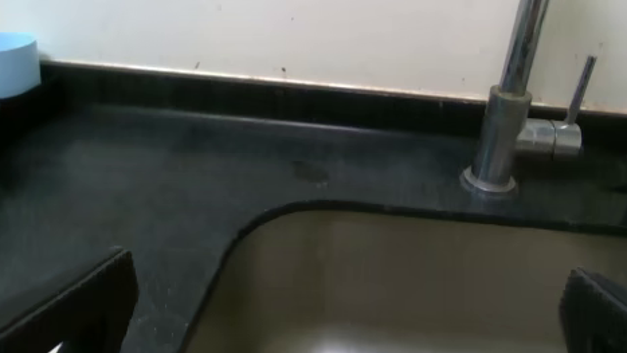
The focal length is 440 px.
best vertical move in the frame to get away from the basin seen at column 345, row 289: up
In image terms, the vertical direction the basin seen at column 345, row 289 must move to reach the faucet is up.
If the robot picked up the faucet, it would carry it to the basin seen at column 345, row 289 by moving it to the left in the frame.
